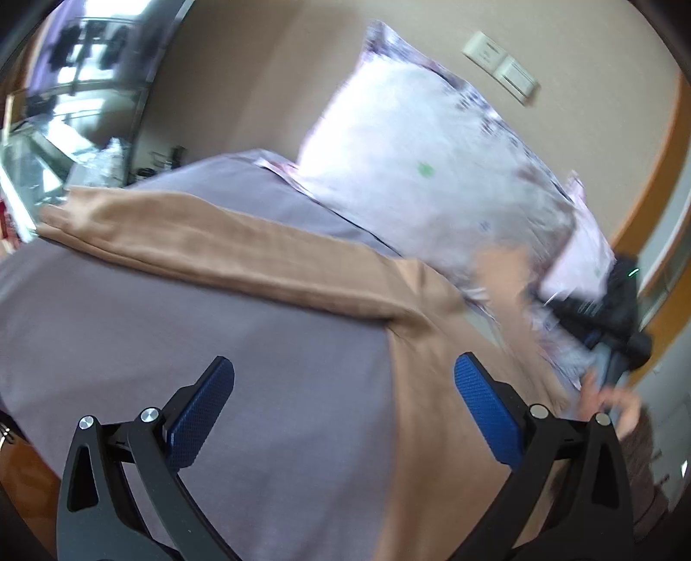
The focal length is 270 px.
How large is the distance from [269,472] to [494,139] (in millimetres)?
525

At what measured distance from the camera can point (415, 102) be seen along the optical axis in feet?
1.160

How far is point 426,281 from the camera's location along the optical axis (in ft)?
1.296

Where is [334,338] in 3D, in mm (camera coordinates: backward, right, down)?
(-227, -7, 49)

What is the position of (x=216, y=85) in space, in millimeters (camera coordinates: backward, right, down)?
(-495, -329, -511)

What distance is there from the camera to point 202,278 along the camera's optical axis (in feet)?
0.612

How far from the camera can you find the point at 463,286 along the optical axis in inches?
18.12

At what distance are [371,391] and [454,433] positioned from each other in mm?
100

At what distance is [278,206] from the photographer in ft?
1.136

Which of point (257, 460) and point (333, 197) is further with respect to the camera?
point (333, 197)

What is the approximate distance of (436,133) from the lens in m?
0.360

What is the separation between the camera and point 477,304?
0.490 metres

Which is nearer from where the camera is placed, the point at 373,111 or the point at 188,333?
the point at 188,333

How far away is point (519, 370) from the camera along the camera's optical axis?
0.396 meters

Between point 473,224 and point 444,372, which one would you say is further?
point 473,224

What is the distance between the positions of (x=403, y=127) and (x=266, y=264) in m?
0.308

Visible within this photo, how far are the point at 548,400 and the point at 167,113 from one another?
1.164 meters

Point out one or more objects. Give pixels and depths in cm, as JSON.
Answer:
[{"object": "tan long-sleeved garment", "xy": [436, 432], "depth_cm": 19.9}, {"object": "grey-purple bed sheet", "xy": [173, 345], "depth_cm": 13.9}, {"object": "beige headboard wall", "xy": [242, 78], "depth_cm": 48.2}]
